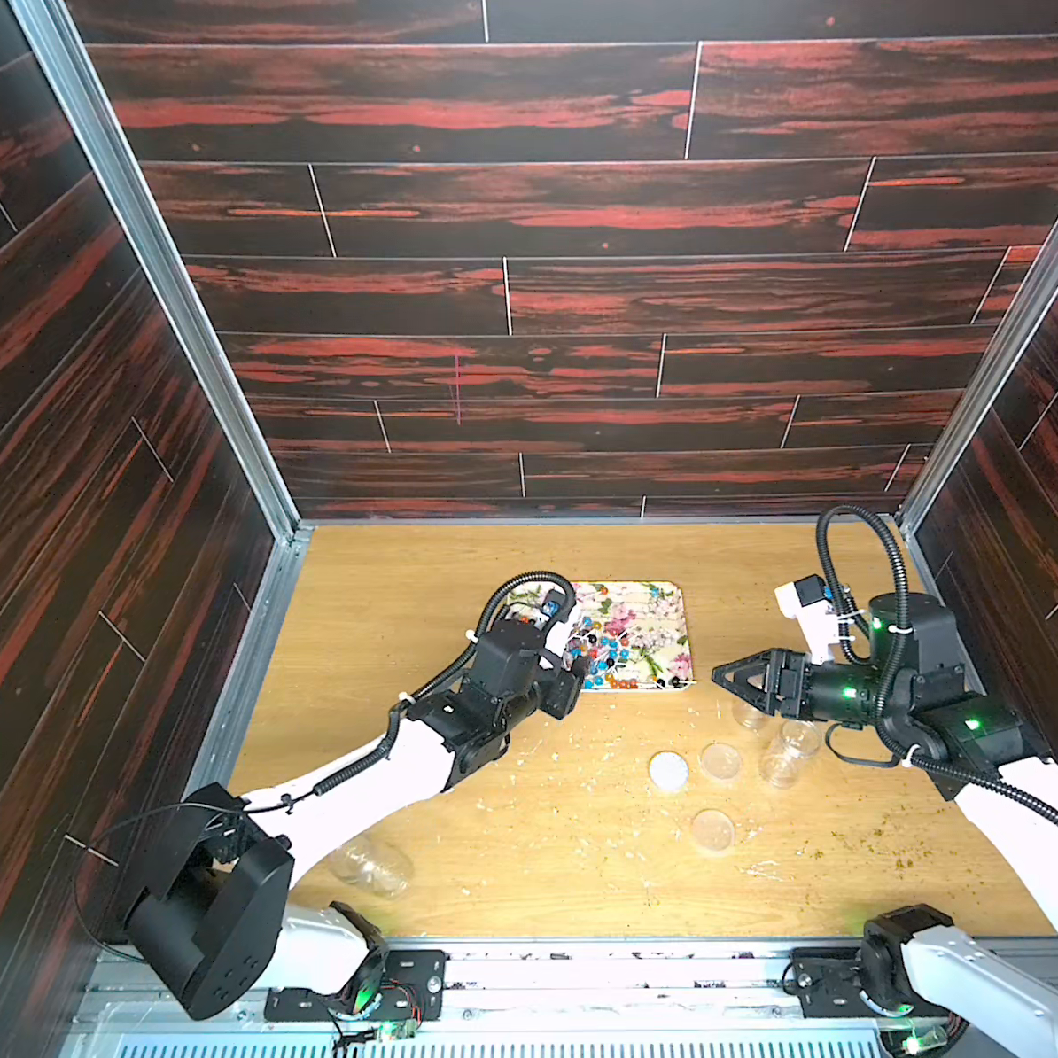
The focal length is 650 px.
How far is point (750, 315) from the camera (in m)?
0.920
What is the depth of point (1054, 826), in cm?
45.6
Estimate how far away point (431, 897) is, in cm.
82.2
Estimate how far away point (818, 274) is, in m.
0.887
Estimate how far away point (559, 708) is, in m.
0.761
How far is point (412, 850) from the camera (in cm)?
85.8
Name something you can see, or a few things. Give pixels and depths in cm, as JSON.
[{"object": "white patterned jar lid", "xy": [669, 773], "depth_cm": 90.7}, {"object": "clear plastic jar lid", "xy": [720, 762], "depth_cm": 92.6}]
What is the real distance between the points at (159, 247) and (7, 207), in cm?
21.1
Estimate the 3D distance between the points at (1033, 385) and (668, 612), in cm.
61.9
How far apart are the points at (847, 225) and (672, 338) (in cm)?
25.7
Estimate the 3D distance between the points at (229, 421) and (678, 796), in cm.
90.5
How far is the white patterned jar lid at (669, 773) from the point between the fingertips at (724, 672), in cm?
25.2
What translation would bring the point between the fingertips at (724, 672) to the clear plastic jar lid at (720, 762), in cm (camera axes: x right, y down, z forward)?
4.5, 15.6, 20.6
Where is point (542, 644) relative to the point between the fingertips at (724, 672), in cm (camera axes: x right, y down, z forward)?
-19.9, -3.7, -6.5
